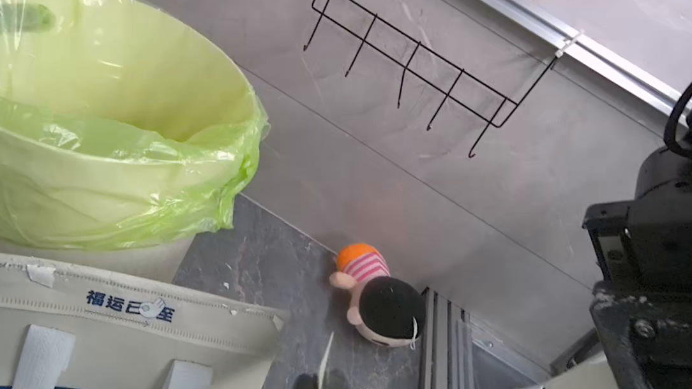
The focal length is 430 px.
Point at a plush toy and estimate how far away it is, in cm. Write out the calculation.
Pixel: (387, 305)
Endpoints: (337, 261), (415, 339)
Span in pixels = √((415 - 337)² + (339 - 261)²) = 110 px
Actual span ≈ 17.0 cm
Distance = focal length · actual span / span in pixels = 430 · 17.0 / 110 = 66.5 cm
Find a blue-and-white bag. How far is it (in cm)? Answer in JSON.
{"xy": [93, 374], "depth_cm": 27.2}
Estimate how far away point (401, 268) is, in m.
0.836
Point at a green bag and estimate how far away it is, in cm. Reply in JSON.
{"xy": [72, 121], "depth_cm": 26.9}
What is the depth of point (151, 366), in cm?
27.9
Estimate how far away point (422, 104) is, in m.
0.696
